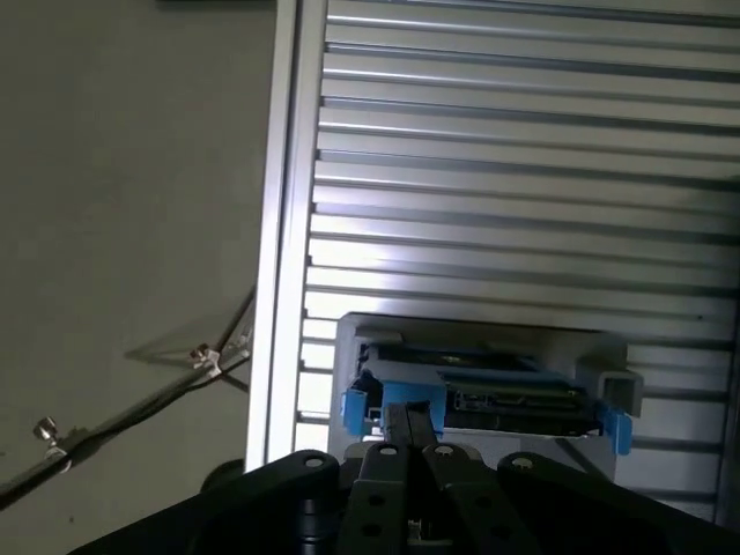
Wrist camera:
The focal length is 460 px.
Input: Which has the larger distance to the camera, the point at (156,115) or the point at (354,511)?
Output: point at (156,115)
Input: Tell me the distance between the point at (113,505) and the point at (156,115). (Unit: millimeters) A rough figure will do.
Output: 1039
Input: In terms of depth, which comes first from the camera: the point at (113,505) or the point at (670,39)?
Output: point at (670,39)
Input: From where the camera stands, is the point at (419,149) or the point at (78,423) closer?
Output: point at (419,149)
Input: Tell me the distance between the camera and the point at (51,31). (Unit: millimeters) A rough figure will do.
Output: 1189
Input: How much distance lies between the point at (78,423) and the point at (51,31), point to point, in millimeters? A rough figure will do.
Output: 1036
